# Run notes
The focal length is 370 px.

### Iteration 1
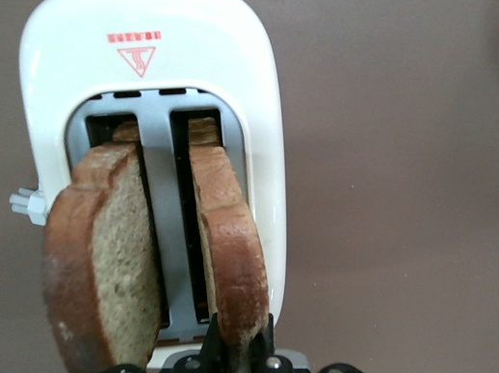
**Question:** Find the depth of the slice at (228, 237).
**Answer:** Maybe 13 cm.

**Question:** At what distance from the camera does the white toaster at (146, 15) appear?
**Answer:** 17 cm.

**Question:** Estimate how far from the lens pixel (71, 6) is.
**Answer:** Close to 17 cm.


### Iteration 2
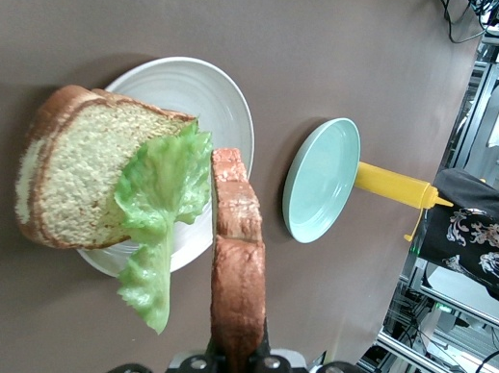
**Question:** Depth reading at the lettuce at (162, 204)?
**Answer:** Maybe 28 cm.

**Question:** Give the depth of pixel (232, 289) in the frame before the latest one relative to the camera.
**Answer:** Close to 13 cm.

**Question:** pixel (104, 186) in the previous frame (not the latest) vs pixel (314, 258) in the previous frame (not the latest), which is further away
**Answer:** Farther: pixel (314, 258) in the previous frame (not the latest)

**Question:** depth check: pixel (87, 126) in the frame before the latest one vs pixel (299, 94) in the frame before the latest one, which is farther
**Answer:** The farther one is pixel (299, 94) in the frame before the latest one.

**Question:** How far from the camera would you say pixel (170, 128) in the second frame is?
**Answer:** Its depth is about 29 cm.

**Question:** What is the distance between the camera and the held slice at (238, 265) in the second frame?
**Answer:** Maybe 13 cm.

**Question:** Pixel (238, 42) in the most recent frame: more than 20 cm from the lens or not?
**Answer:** Yes.

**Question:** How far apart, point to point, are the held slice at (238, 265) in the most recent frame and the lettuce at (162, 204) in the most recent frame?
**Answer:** Looks like 17 cm.

